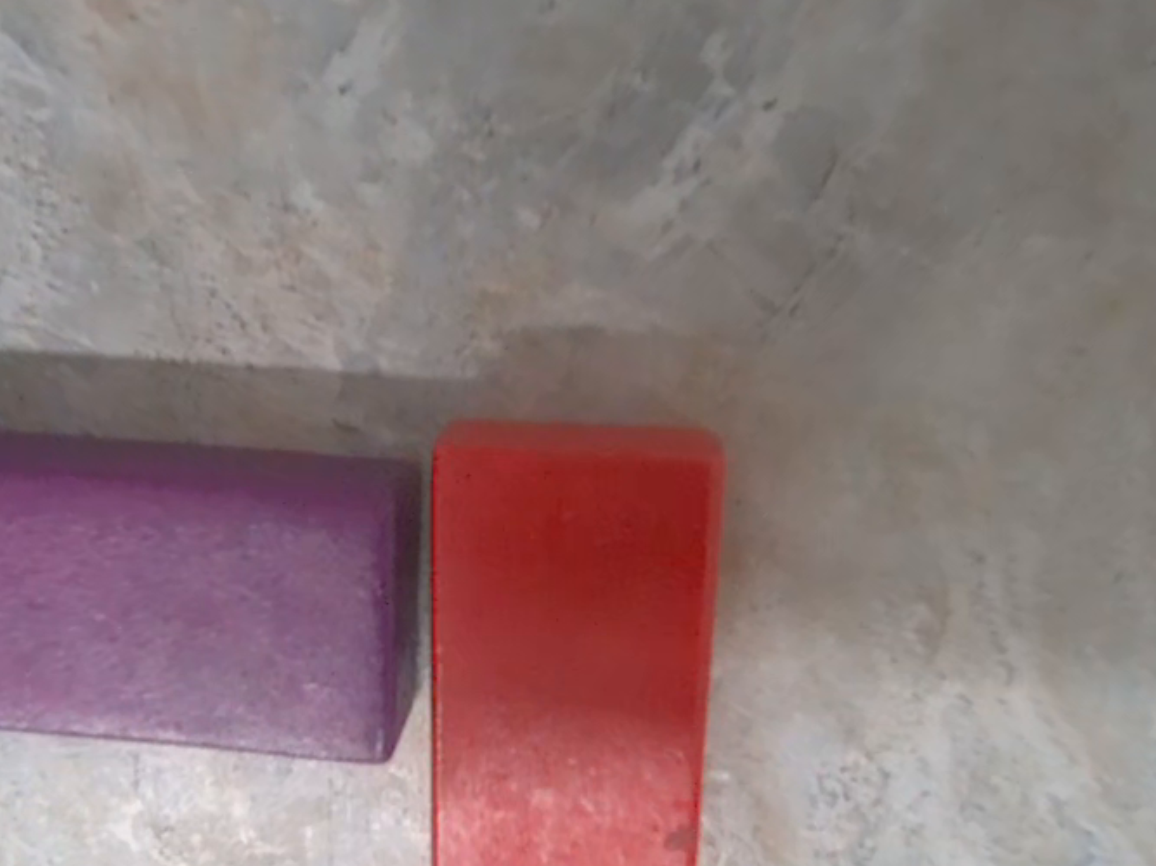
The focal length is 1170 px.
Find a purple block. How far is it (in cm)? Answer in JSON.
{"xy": [90, 588], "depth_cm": 12.7}
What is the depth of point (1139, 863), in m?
0.14
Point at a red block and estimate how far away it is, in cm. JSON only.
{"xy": [576, 515], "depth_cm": 11.8}
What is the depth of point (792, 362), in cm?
12.9
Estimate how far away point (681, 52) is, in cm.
12.2
